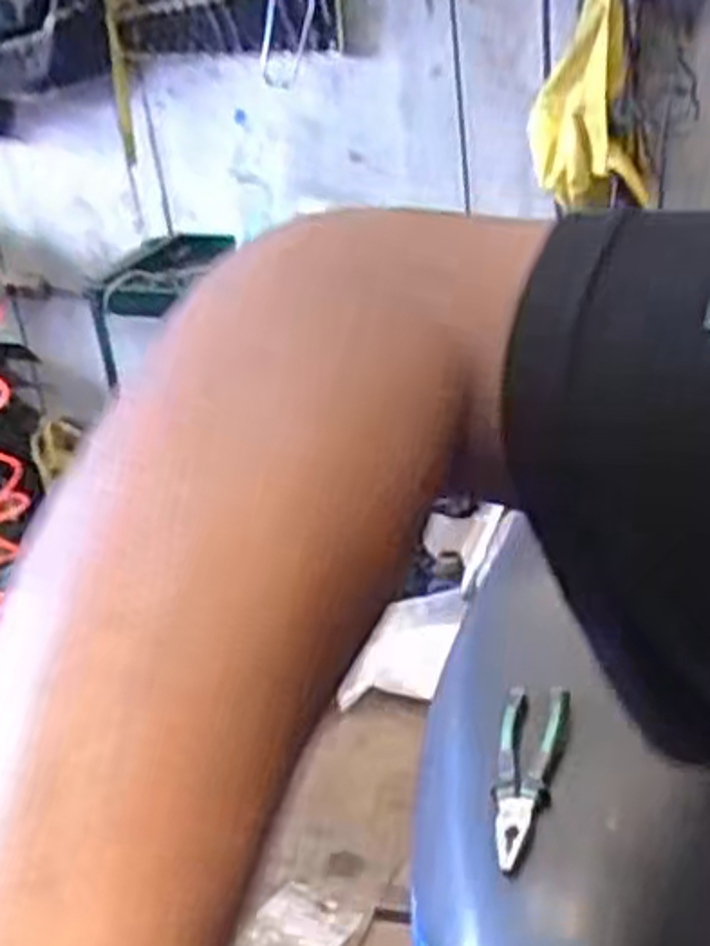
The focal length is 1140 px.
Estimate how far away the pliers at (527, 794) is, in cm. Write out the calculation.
Edge pixels: (551, 689), (518, 867)
Physical size across the view ≈ 14.2 cm
Apparent size = √((551 - 518)² + (867 - 689)²) = 181 px
Distance = focal length × physical size / apparent size = 1140 × 14.2 / 181 = 89.4 cm
